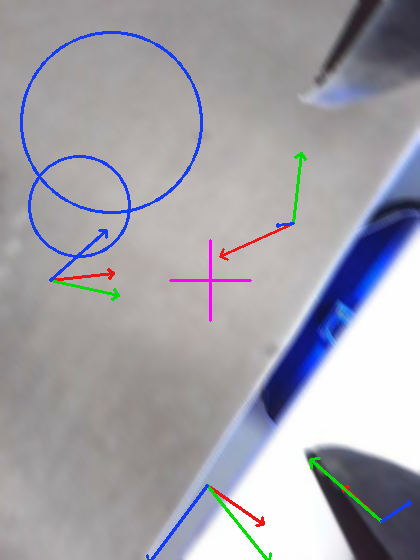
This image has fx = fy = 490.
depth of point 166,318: 38 centimetres.
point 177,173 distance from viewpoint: 35 centimetres.
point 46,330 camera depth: 40 centimetres.
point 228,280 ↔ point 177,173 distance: 9 centimetres.
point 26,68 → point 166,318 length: 21 centimetres.
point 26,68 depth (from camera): 37 centimetres.
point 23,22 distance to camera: 36 centimetres.
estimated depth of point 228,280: 36 centimetres.
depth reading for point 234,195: 35 centimetres.
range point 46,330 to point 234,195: 19 centimetres.
